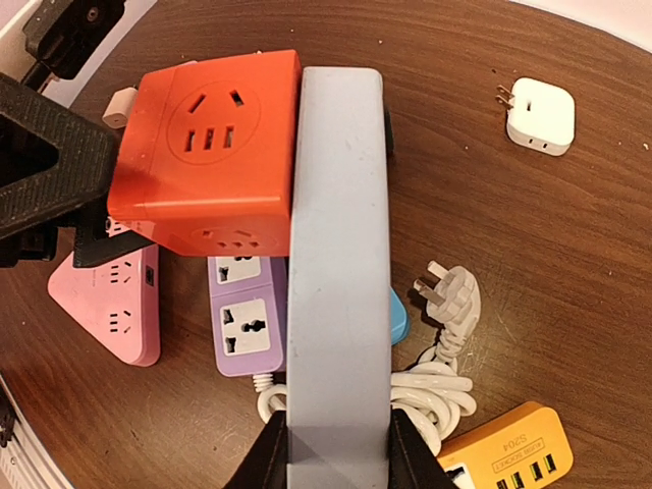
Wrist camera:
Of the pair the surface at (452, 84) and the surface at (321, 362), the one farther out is the surface at (452, 84).
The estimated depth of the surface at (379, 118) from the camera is 10.2 cm.
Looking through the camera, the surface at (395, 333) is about 19.4 cm away.
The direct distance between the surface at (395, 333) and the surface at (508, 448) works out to 9.8 cm.
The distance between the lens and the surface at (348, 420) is 7.9 cm.
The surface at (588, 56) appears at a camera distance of 25.4 cm.
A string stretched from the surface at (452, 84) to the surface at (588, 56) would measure 16.9 cm.
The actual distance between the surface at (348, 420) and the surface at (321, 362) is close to 1.7 cm.
